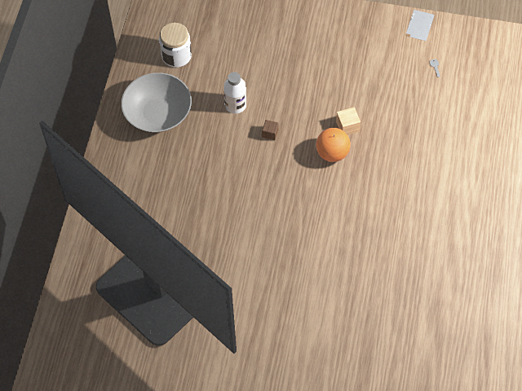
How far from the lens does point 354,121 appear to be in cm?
285.7

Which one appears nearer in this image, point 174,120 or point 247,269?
point 247,269

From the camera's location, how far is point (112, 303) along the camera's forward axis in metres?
2.677

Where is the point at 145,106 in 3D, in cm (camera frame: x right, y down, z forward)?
(-28.3, -21.9, 293.1)

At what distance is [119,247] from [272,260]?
35.8cm

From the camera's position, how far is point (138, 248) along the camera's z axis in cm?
250.0

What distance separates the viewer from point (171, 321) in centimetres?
265.5

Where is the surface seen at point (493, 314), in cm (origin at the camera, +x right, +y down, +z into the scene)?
(51.9, 26.5, 266.6)

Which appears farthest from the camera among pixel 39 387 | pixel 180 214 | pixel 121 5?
pixel 121 5

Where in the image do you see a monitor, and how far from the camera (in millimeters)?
(148,252), 2459 millimeters

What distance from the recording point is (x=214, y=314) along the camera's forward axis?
2412 mm

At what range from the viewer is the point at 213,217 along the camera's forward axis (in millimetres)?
2789

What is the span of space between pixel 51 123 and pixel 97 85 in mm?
412

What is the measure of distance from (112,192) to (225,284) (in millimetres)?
307

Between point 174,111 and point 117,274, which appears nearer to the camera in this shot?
point 117,274

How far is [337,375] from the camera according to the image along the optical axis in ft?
8.536

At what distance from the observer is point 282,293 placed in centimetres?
269.5

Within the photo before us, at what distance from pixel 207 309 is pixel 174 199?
46.1cm
